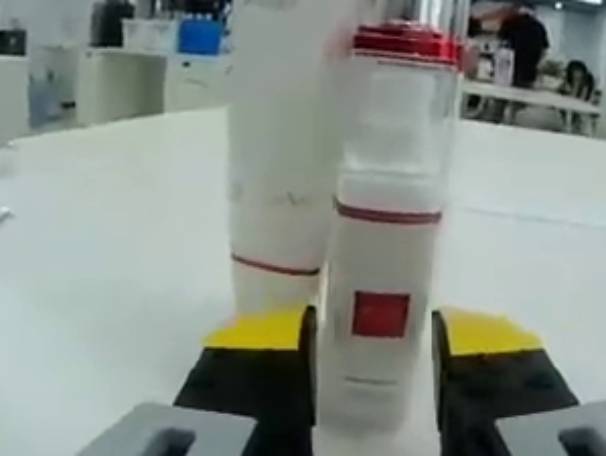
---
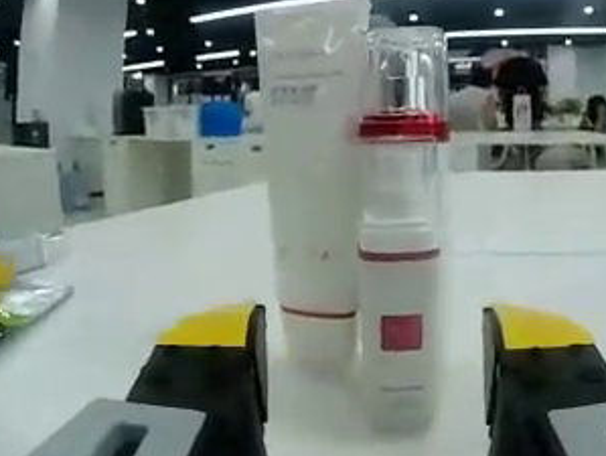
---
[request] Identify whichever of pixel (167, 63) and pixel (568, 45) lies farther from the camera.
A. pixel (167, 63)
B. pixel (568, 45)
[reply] A
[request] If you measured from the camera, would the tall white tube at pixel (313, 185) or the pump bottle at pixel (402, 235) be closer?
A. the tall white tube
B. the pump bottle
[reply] B
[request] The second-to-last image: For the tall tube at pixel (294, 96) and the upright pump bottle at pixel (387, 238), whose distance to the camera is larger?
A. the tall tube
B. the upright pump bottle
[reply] A
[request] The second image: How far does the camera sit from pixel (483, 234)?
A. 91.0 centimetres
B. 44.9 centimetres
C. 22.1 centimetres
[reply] B
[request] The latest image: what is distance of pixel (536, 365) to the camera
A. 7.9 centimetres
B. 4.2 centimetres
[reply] A
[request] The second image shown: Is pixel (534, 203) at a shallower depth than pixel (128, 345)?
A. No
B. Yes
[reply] A
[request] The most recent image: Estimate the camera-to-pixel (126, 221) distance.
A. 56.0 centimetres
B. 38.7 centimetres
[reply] A
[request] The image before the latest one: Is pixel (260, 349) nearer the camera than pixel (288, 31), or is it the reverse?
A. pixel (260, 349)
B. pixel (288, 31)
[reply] A
